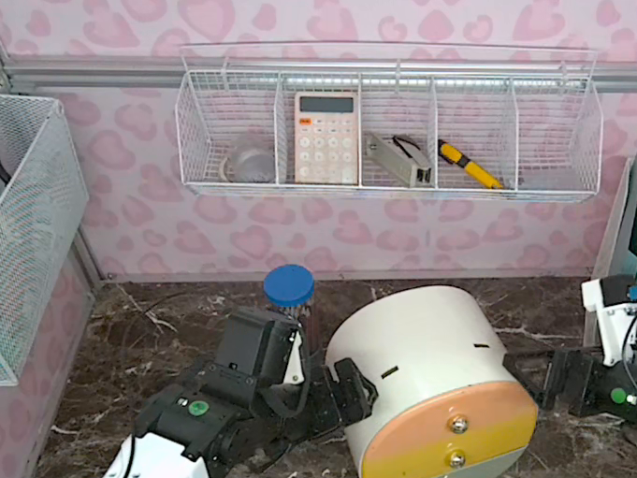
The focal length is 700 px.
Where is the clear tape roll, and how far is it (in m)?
(257, 166), 0.998 m
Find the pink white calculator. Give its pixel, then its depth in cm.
(325, 123), 96.6 cm
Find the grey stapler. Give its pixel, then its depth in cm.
(396, 154), 102.2 cm
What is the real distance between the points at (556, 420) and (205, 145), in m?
0.66
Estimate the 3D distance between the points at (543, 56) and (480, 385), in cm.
50.3
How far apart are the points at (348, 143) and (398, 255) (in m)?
0.32
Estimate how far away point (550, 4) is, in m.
0.92
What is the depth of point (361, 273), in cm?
125.2
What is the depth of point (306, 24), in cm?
94.1
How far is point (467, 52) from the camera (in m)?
0.97
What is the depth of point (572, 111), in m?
0.99
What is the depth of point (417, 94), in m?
0.97
